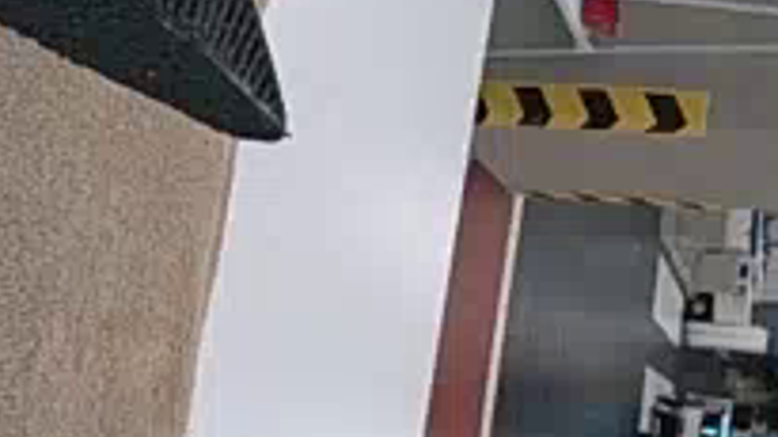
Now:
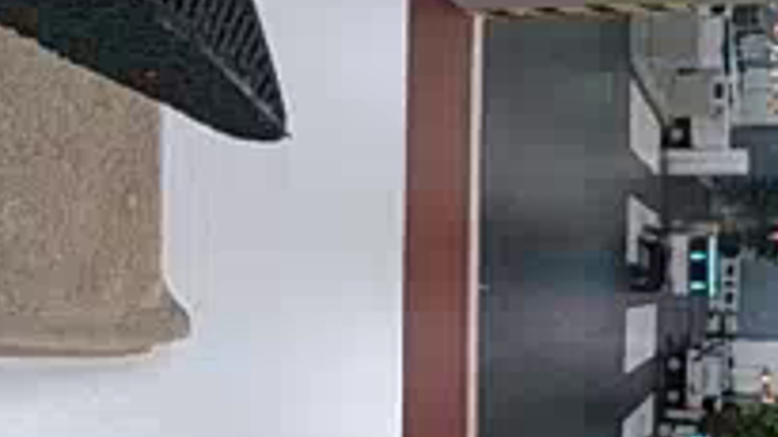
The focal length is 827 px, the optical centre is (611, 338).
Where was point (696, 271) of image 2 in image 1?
out of view
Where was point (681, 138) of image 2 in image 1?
[703, 312]
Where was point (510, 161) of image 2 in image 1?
[534, 328]
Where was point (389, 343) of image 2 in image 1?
out of view
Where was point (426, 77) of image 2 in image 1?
[463, 248]
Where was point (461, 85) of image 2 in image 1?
[495, 256]
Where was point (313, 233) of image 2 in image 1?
out of view
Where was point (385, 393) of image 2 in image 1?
out of view
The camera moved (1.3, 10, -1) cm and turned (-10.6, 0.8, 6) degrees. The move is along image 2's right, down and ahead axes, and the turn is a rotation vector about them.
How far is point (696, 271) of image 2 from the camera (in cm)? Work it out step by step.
Same point in image 1: out of view, so can't triangulate
Depth by eye ≈ 700.2 cm
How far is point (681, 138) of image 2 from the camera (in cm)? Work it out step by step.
Same point in image 1: (703, 312)
Lens distortion: small
Corrected for the turn = (703, 312) rotated by (10.6, -0.8, -6) degrees = (682, 147)
Shift in y = 147 - 138 = 9 px, too small to triangulate
Depth by eye ≈ 905.4 cm
